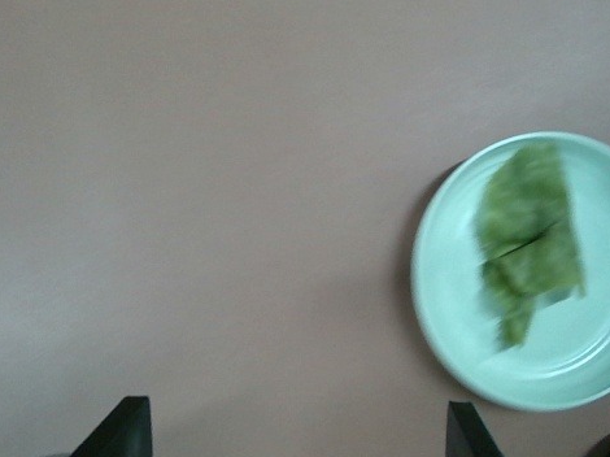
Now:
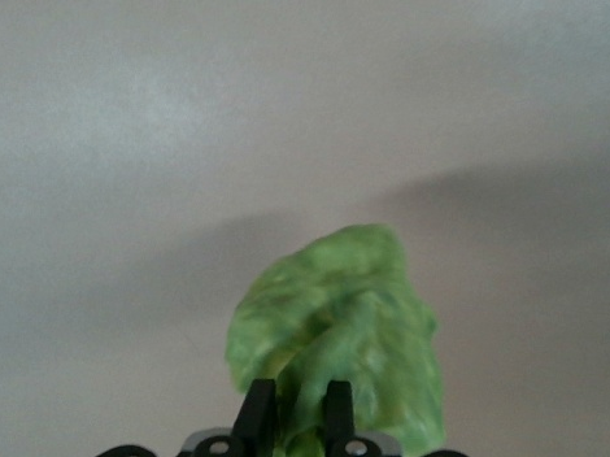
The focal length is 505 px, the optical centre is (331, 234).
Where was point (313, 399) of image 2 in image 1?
moved
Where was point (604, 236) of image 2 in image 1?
[316, 383]
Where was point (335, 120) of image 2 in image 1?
[32, 327]
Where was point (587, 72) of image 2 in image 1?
[254, 241]
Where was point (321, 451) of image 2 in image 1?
moved
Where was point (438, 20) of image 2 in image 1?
[110, 223]
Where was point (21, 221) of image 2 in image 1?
out of view
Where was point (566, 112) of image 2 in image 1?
[246, 278]
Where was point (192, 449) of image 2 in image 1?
on the gripper
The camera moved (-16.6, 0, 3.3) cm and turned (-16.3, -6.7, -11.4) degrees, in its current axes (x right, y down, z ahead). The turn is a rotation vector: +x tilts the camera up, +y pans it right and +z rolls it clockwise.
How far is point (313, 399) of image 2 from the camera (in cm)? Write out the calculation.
Match in image 1: it moved, so can't triangulate
Estimated depth ~ 15.0 cm
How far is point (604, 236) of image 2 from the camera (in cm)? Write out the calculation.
Match in image 1: (316, 383)
Lens distortion: small
With the camera's turn undone = (316, 383) rotated by (16.3, 6.7, 11.4) degrees = (361, 236)
Disparity in x = 361 - 604 = -243 px
Pixels from centre = 361 - 331 = 30 px
Depth = (focal length * move right - pixels from centre * move ahead) / disparity = (505 * (-16.6) - 30 * 3.3) / (-243) = (-8383 - 99) / (-243) = -8482 / (-243) = 34.9 cm
